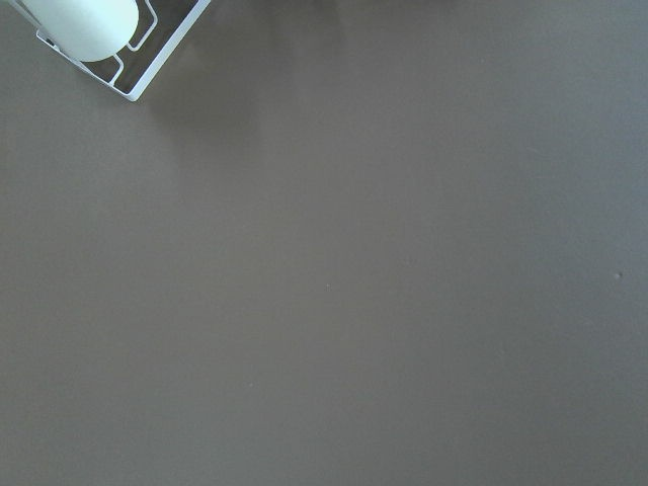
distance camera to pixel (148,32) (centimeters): 47.4
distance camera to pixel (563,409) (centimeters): 39.9
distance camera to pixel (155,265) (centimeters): 45.1
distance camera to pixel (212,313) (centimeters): 43.8
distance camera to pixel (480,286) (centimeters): 42.2
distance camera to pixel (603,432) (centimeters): 39.4
